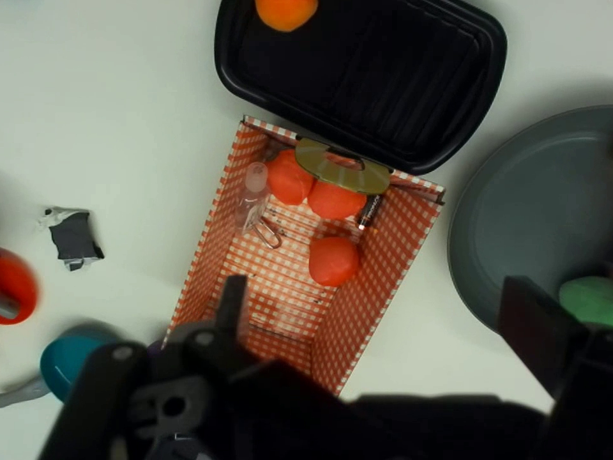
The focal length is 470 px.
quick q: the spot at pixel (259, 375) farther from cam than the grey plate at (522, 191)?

no

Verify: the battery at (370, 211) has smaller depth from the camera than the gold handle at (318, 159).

no

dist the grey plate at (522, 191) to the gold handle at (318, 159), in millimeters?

236 millimeters

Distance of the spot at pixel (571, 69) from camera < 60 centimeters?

yes

